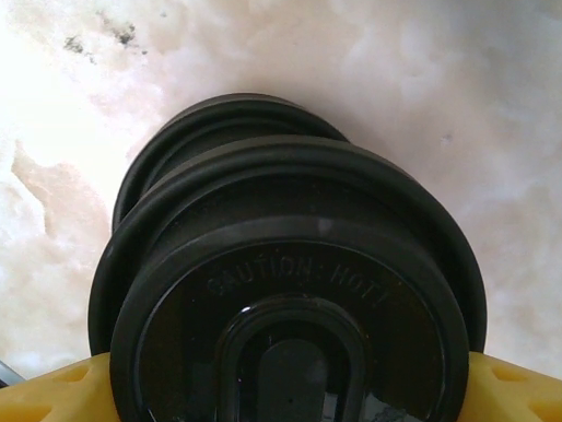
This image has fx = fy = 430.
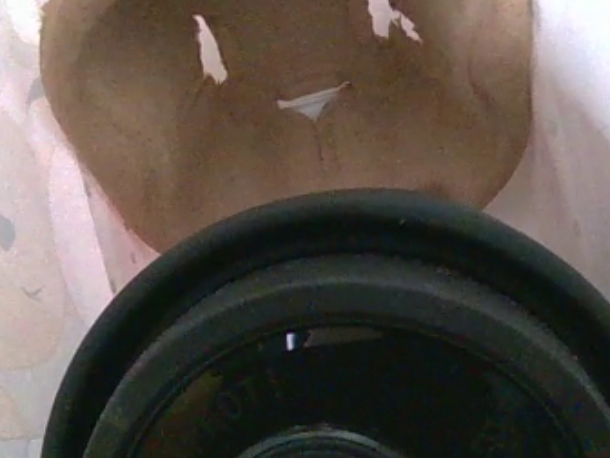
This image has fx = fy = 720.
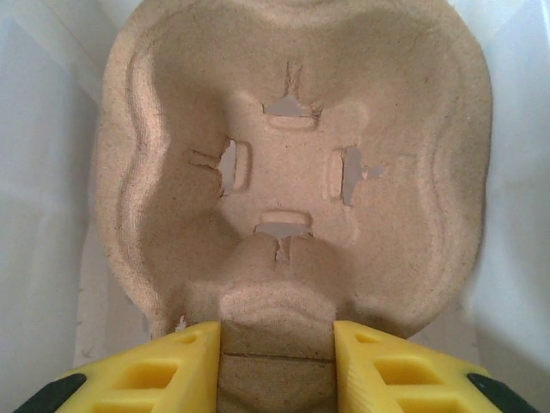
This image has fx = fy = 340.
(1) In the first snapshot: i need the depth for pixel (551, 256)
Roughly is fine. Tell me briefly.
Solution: In camera coordinates, pixel (551, 256) has a depth of 20 cm.
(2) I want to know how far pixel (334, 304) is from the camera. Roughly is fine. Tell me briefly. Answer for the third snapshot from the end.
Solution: The range from the camera to pixel (334, 304) is 8 cm.
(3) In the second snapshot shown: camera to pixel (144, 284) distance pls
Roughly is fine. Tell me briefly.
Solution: The camera depth at pixel (144, 284) is 9 cm.
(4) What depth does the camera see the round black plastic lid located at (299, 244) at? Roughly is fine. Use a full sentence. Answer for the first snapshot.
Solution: The distance between the camera and the round black plastic lid located at (299, 244) comes out to 7 cm.
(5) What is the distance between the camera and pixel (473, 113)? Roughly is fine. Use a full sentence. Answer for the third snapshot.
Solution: Relative to the camera, pixel (473, 113) sits at a depth of 9 cm.
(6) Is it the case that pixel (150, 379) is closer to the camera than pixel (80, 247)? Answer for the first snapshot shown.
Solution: Yes
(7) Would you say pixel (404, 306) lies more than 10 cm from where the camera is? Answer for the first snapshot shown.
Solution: No
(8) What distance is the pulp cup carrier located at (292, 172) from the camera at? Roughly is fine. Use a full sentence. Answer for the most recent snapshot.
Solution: The estimated depth of the pulp cup carrier located at (292, 172) from the camera is 13 cm.
